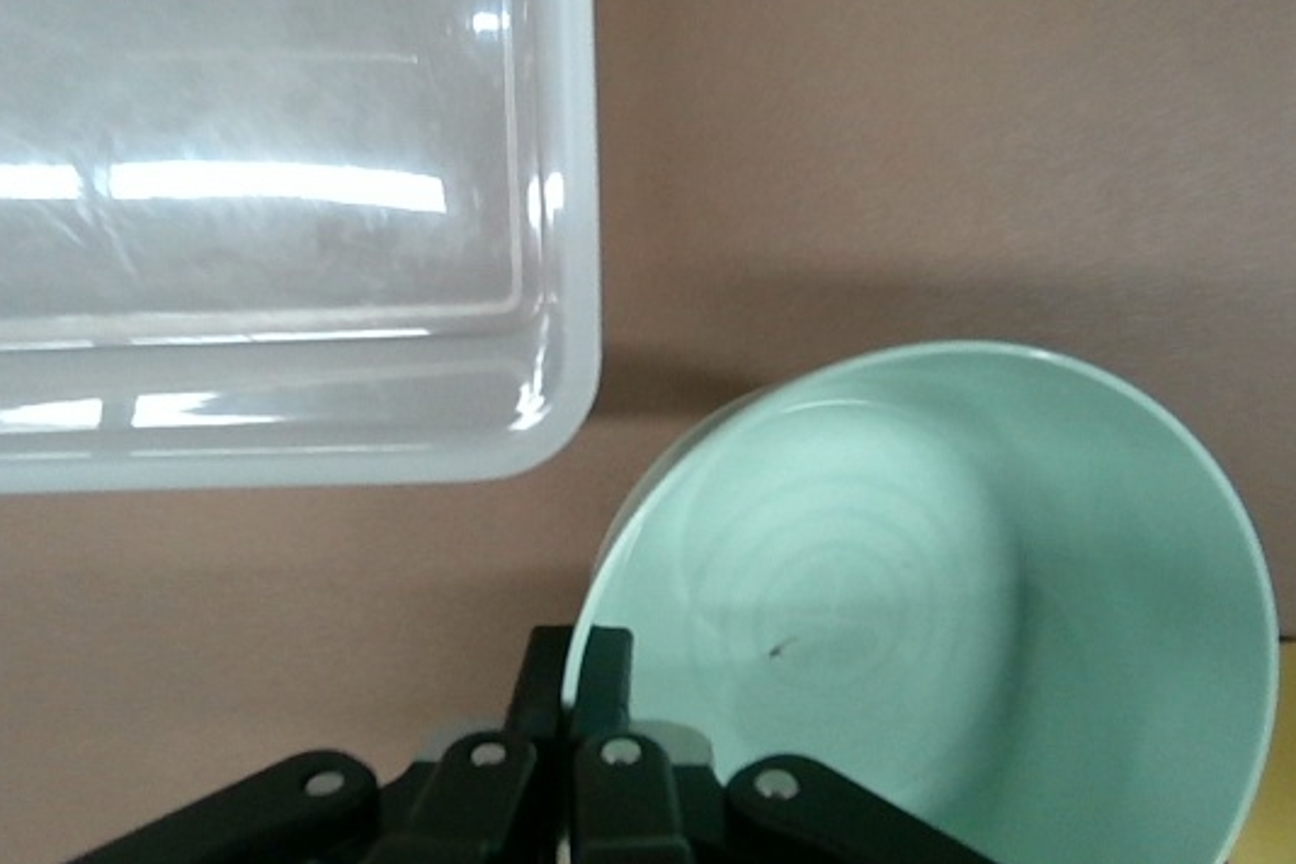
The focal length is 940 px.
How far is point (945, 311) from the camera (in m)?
0.217
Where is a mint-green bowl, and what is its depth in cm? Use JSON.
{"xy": [950, 571], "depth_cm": 19.2}
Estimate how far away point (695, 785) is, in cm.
11.9
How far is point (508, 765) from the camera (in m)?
0.116
